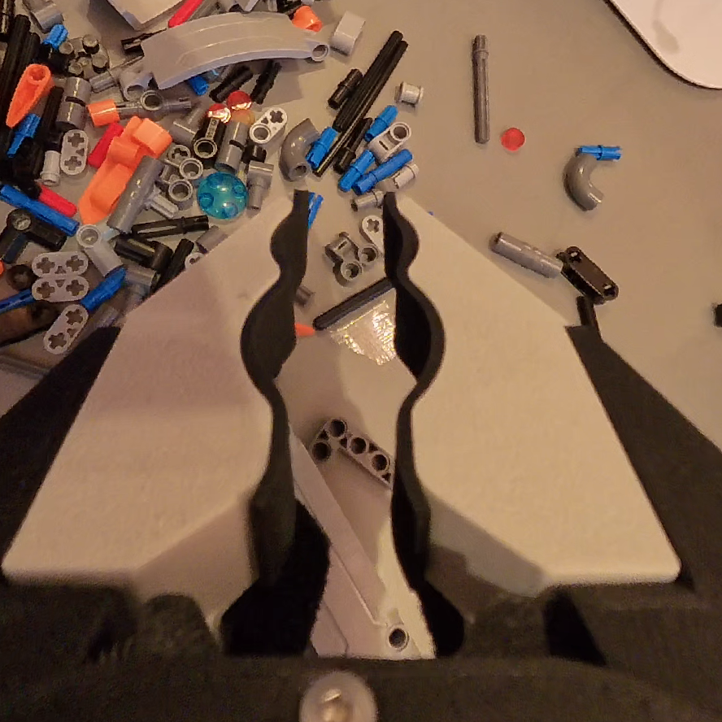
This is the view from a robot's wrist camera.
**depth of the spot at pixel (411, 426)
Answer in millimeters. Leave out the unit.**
82

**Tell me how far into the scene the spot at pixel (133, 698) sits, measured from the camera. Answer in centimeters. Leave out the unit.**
5.4

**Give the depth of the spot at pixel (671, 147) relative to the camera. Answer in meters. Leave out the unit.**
0.248

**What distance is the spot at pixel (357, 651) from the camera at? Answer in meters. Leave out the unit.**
0.191

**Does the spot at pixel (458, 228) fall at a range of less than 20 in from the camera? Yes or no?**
yes

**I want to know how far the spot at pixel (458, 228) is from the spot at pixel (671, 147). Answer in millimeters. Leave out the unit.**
98

